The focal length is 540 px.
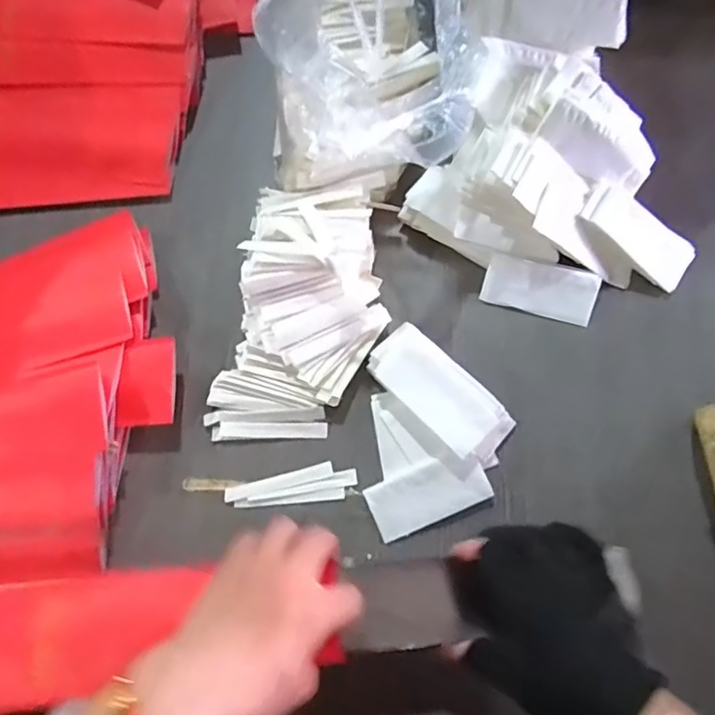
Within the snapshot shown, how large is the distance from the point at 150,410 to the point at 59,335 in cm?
11.2

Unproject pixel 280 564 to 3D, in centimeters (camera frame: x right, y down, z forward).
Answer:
(-4.6, 12.5, 32.6)

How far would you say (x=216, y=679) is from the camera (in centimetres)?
27.3

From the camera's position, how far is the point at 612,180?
1.551ft

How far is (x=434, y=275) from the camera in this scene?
1.651 feet

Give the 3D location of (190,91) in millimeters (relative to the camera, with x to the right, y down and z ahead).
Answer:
(-174, -277, 564)

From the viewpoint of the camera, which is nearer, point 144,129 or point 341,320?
point 341,320

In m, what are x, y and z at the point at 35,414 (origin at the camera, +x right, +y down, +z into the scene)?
(-0.265, 0.047, 0.448)

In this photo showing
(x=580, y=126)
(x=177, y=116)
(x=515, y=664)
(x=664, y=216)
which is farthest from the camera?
(x=177, y=116)

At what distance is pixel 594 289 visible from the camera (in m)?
0.471

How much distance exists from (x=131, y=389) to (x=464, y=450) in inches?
11.10

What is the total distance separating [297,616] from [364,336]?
23.9cm

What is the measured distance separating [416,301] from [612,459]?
0.213 m

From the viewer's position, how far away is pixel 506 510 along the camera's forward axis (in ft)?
1.431

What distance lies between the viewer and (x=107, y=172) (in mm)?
562

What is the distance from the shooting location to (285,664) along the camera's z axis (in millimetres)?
287

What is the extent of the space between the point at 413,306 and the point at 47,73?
46.7cm

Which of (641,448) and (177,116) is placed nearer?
(641,448)

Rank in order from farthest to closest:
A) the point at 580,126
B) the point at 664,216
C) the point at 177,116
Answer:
1. the point at 177,116
2. the point at 664,216
3. the point at 580,126

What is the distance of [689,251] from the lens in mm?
486

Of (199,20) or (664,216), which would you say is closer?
(664,216)

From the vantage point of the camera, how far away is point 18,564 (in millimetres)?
452

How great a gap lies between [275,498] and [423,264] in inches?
9.77
